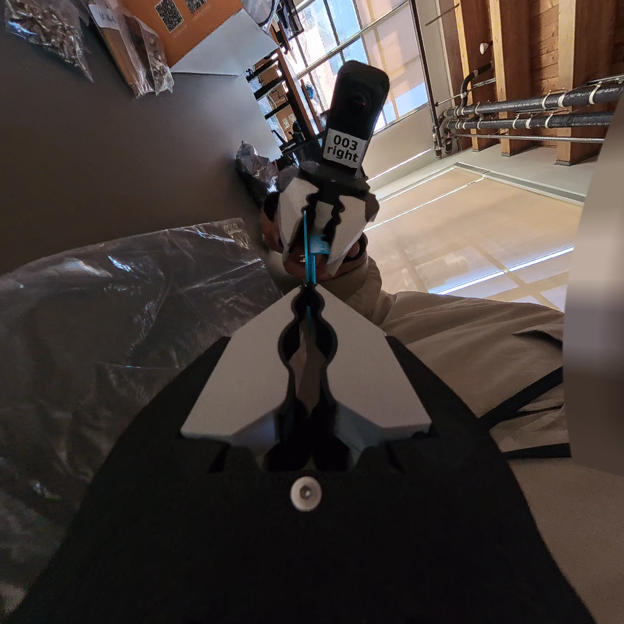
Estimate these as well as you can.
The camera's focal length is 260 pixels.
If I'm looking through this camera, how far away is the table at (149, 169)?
17.7 centimetres
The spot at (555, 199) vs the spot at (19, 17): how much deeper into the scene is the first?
265.4 centimetres
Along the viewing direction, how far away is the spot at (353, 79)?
21.3 centimetres
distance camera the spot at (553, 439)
21.0 centimetres
